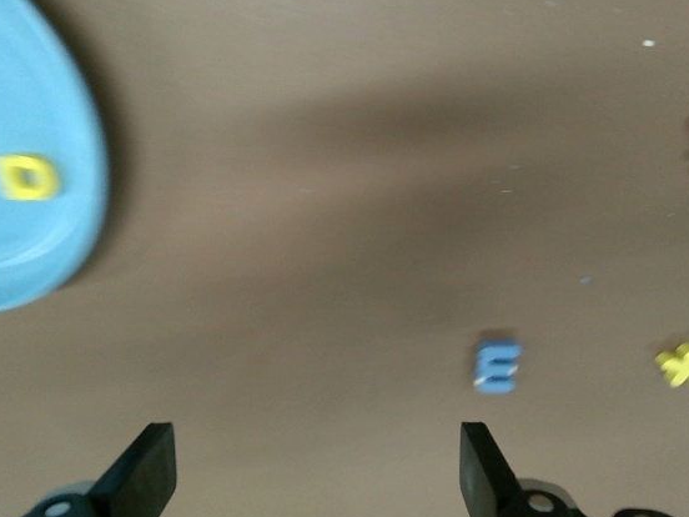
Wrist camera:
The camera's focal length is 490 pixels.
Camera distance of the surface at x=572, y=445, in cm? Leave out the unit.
34.1
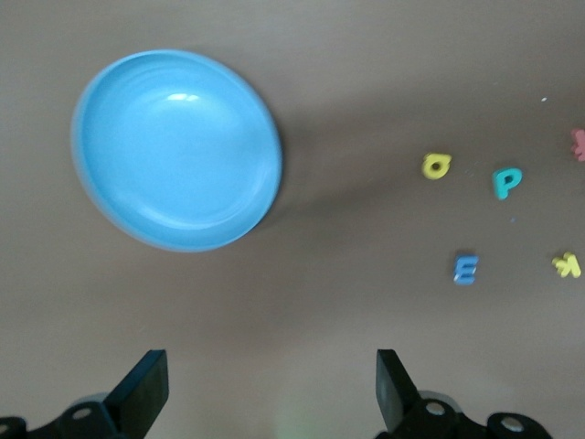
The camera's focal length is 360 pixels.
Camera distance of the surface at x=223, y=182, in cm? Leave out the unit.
37.5
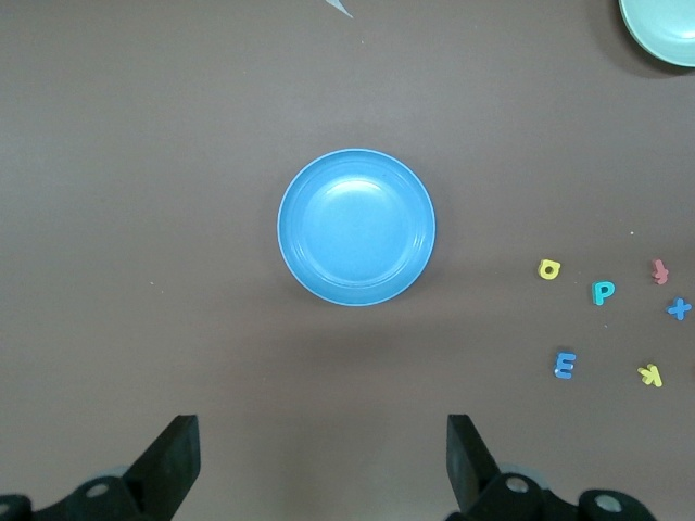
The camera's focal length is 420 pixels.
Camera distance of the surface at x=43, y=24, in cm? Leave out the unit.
51.5
